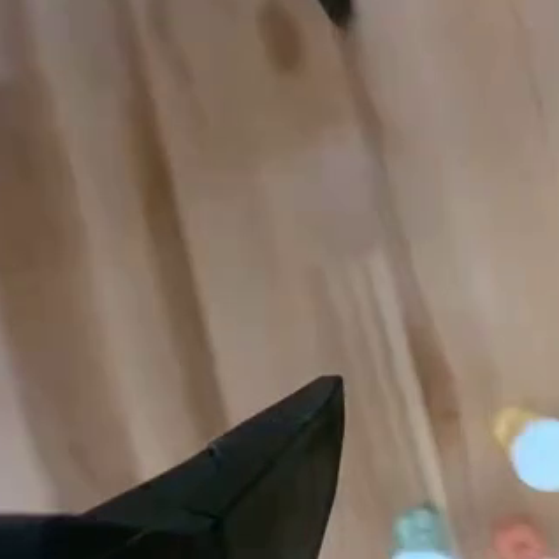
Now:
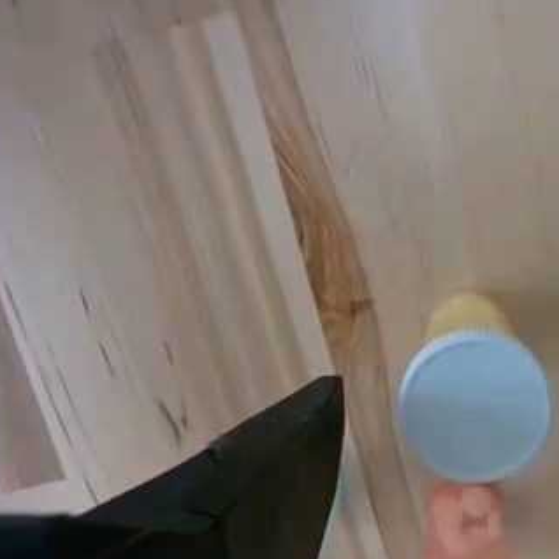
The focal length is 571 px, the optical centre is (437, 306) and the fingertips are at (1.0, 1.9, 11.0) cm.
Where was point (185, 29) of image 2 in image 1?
[357, 262]
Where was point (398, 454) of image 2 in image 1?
[474, 510]
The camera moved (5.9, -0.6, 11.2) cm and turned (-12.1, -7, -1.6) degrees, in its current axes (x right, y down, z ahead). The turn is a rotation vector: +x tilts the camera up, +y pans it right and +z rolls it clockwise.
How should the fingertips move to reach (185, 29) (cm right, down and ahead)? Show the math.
Same point in image 1: (357, 262)
Lens distortion: small
With the camera's turn undone = (357, 262) rotated by (12.1, 7, 1.6) degrees = (429, 136)
Disparity in x = 429 − 185 = 244 px
Pixels from centre = 429 − 437 = -8 px
Depth = (focal length × move right − pixels from centre × move ahead) / disparity = (571 × 5.9 − (-8) × 11.2) / 244 = (3368.9 − (-89.6)) / 244 = 3458.5 / 244 = 14.2 cm
Right of the camera = (x − centre x) × depth / focal length = (185 − 437) × 14.2 / 571 = -6.3 cm
Down from the camera = (y − centre y) × depth / focal length = (29 − 306) × 14.2 / 571 = -6.9 cm
From the fingertips = (right, down, depth) − fingertips = (-6.3, -6.9, 14.2) − (1.0, 1.9, 11.0) = (-7.3, -8.8, 3.2) cm
Between the fingers? no
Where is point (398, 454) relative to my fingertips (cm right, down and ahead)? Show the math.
Same point in image 1: (474, 510)
Lens distortion: small
With the camera's turn undone = (474, 510) rotated by (12.1, 7, 1.6) degrees = (538, 385)
Disparity in x = 538 − 398 = 140 px
Pixels from centre = 538 − 437 = 101 px
Depth = (focal length × move right − pixels from centre × move ahead) / disparity = (571 × 5.9 − 101 × 11.2) / 140 = (3368.9 − 1131.2) / 140 = 2237.7 / 140 = 16.0 cm
Right of the camera = (x − centre x) × depth / focal length = (398 − 437) × 16.0 / 571 = -1.1 cm
Down from the camera = (y − centre y) × depth / focal length = (454 − 306) × 16.0 / 571 = 4.1 cm
From the fingertips = (right, down, depth) − fingertips = (-1.1, 4.1, 16.0) − (1.0, 1.9, 11.0) = (-2.1, 2.2, 5.0) cm
Between the fingers? no
